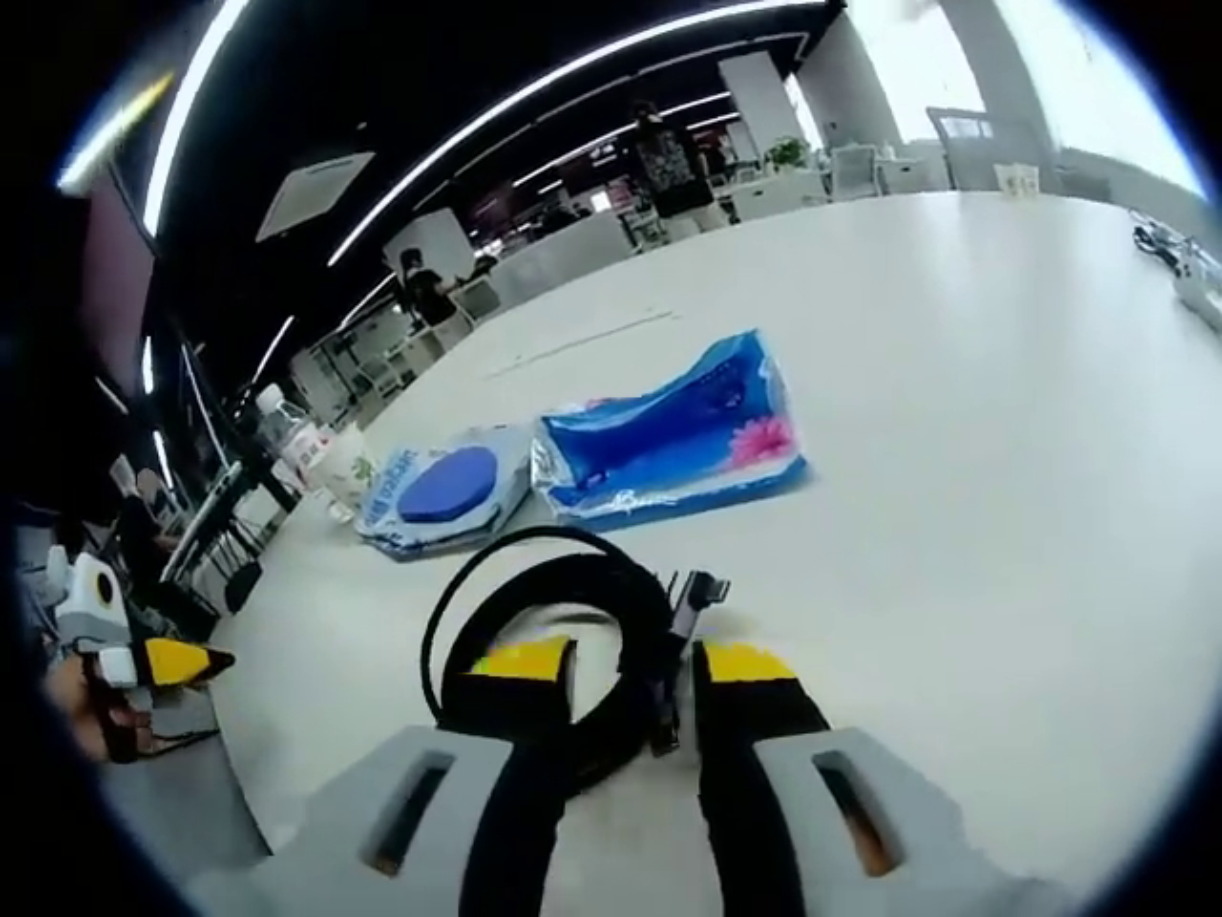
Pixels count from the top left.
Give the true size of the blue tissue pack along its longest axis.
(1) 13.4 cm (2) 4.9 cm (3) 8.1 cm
1
